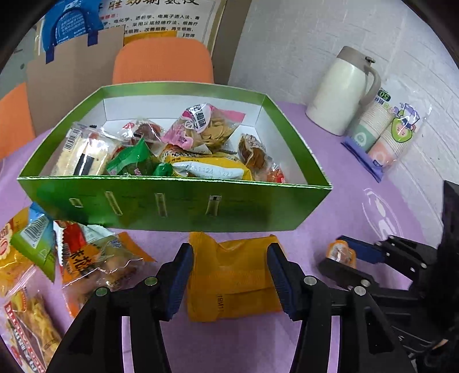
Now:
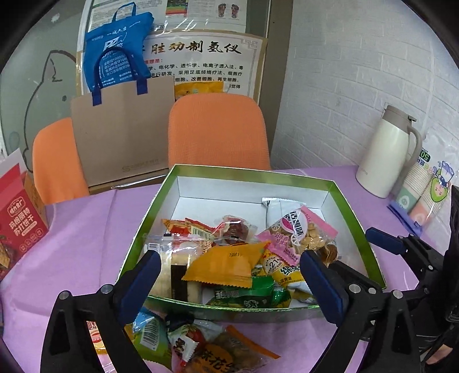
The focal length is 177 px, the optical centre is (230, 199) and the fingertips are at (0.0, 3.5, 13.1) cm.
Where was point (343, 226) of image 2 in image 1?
[277, 138]
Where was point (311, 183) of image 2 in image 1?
[240, 95]
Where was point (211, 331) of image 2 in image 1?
[96, 233]
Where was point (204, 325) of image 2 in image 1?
[91, 227]
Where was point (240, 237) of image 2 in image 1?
[144, 136]
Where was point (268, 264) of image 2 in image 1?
[163, 154]
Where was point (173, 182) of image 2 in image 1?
[99, 104]
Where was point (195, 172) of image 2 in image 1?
[121, 91]
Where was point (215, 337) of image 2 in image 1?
[98, 239]
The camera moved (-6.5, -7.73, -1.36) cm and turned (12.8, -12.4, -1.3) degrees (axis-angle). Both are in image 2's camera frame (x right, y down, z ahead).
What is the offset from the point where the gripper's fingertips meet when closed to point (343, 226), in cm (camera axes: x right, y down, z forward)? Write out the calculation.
Same point in image 1: (277, 138)
Lens distortion: too large to triangulate
Estimated depth ≈ 22.9 cm
Right of the camera ≈ 17.3 cm
Down from the camera ≈ 4.1 cm
From the fingertips = (right, down, depth) - fingertips = (17.3, 4.1, 22.9) - (0.0, 3.5, 13.1) = (17.3, 0.6, 9.8) cm
Would closing now pinch that exact spot? no
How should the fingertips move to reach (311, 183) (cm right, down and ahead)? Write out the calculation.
Same point in image 1: (240, 95)
Lens distortion: too large to triangulate
Estimated depth ≈ 27.3 cm
Right of the camera ≈ 13.6 cm
Down from the camera ≈ -2.8 cm
From the fingertips = (right, down, depth) - fingertips = (13.6, -2.8, 27.3) - (0.0, 3.5, 13.1) = (13.6, -6.3, 14.2) cm
Would closing now pinch that exact spot? no
